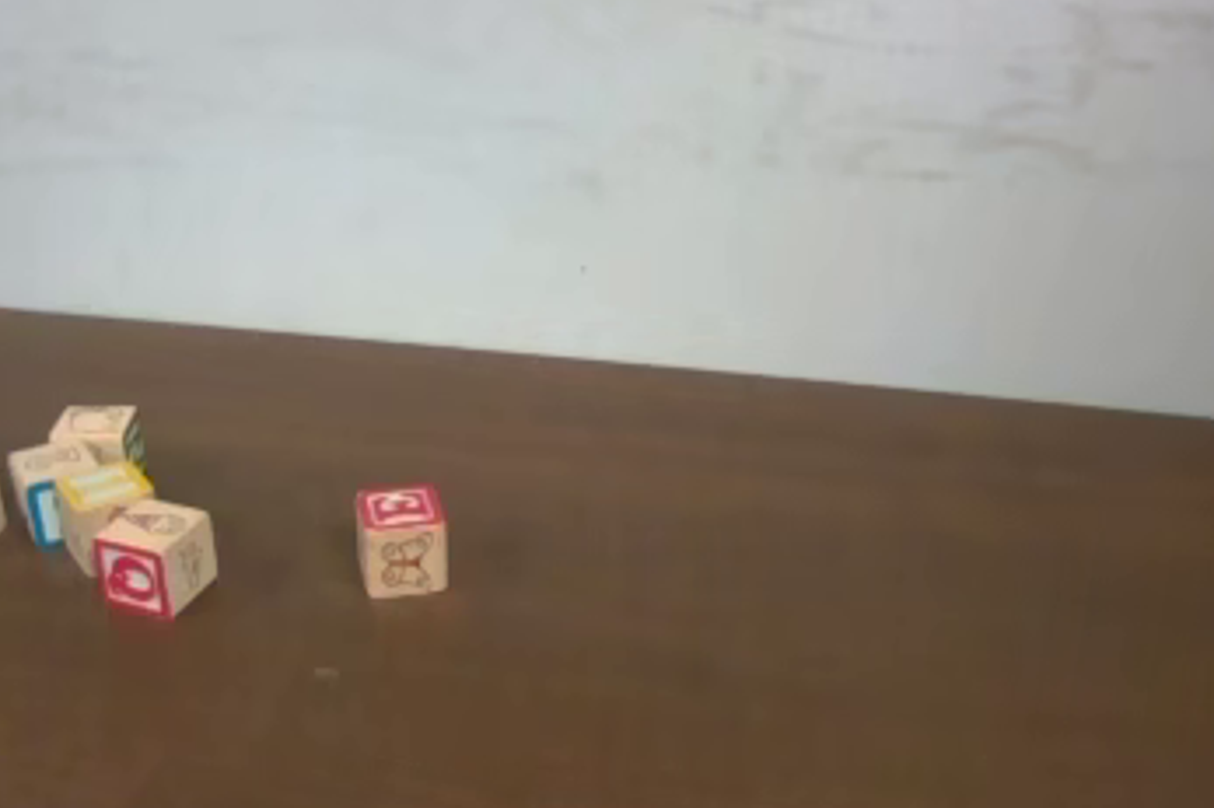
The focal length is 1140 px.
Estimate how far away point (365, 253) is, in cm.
62.5
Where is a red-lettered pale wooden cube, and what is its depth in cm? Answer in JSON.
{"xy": [404, 512], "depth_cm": 42.1}
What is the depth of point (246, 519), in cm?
47.1
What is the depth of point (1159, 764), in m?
0.357
